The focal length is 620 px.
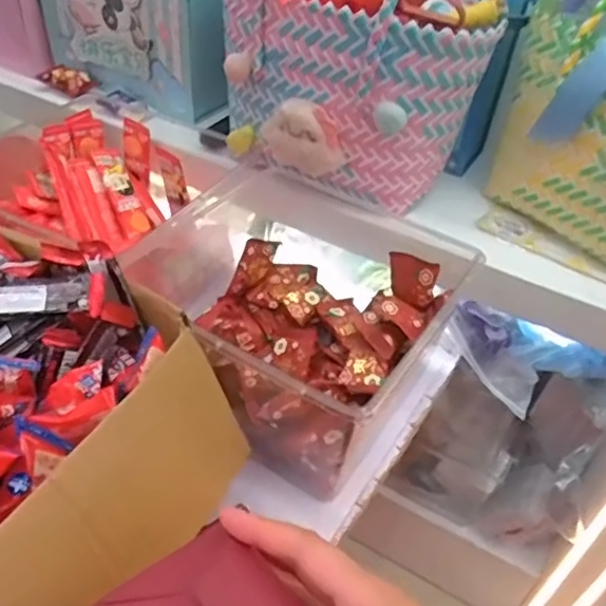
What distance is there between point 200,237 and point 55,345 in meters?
0.300

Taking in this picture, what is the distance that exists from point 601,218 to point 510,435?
0.409m

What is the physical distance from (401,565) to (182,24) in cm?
86.7

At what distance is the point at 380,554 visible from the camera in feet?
3.364

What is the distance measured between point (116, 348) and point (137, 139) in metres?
0.389

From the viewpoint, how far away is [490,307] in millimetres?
680

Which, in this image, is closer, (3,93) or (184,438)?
(184,438)

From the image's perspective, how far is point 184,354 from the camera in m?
0.443

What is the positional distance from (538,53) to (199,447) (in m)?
0.500

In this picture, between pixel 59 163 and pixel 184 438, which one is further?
pixel 59 163

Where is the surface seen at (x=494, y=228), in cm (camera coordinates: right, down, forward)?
(20.6, -8.0, 67.1)

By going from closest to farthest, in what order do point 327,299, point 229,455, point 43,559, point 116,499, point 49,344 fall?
point 43,559 → point 116,499 → point 49,344 → point 229,455 → point 327,299

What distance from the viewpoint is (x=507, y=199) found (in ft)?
2.333

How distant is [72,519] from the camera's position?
35.4cm

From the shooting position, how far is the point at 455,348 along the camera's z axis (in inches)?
27.61

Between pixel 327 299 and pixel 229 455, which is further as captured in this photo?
pixel 327 299

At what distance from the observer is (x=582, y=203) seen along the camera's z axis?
2.030 feet

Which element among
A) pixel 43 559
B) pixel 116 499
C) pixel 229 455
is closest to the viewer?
pixel 43 559

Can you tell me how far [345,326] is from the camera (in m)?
0.652

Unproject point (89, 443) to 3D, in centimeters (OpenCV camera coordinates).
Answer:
(-12.7, 8.3, 36.8)

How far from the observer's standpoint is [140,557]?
0.391 metres

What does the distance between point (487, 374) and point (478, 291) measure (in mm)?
100

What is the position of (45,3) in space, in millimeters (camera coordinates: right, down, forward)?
(-341, -397, 827)
